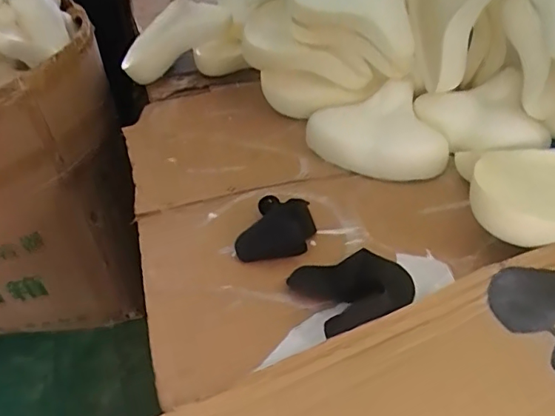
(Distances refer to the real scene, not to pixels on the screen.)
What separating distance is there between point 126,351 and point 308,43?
0.961 meters

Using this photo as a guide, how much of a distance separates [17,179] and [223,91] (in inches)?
18.91

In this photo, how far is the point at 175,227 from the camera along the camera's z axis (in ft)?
2.661

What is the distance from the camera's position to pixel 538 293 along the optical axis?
655 millimetres

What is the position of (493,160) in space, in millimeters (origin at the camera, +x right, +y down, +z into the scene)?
(321, -70, 765)

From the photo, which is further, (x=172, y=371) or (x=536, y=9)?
(x=536, y=9)

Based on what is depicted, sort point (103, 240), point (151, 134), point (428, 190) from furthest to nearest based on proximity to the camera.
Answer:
point (103, 240) → point (151, 134) → point (428, 190)

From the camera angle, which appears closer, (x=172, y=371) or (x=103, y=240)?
(x=172, y=371)

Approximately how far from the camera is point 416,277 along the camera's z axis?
0.720 meters

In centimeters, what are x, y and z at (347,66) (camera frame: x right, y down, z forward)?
(14.4, -29.3, 106.6)

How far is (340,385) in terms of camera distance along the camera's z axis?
22.95 inches

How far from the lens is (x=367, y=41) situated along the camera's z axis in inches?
41.21

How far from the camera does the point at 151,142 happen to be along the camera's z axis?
38.48 inches

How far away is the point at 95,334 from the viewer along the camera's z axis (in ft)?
4.761

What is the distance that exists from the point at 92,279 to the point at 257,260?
2.377 ft

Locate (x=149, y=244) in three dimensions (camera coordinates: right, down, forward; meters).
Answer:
(-0.193, 0.055, 0.781)

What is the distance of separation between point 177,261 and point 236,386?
24.4 centimetres

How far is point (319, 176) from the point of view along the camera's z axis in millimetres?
901

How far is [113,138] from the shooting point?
1.238 m

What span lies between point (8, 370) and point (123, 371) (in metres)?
0.342

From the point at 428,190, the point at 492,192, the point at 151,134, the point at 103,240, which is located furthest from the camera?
the point at 103,240

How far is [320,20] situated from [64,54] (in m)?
0.531

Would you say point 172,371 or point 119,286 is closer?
point 172,371
